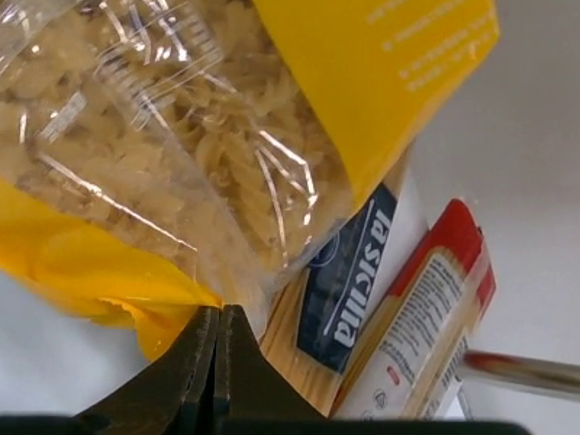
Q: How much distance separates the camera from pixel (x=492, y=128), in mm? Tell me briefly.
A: From the lens, pixel (x=492, y=128) is about 463 millimetres away.
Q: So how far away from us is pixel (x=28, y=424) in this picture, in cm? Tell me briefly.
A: The distance between the lens and pixel (x=28, y=424) is 3.2 centimetres.
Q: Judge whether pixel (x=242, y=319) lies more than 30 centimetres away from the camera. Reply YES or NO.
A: NO
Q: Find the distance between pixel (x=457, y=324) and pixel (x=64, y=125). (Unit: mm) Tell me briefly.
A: The segment joining pixel (x=457, y=324) and pixel (x=64, y=125) has a length of 297 millimetres.
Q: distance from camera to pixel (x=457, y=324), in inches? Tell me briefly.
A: The depth of pixel (x=457, y=324) is 14.6 inches.
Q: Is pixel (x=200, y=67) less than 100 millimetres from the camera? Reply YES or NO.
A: NO
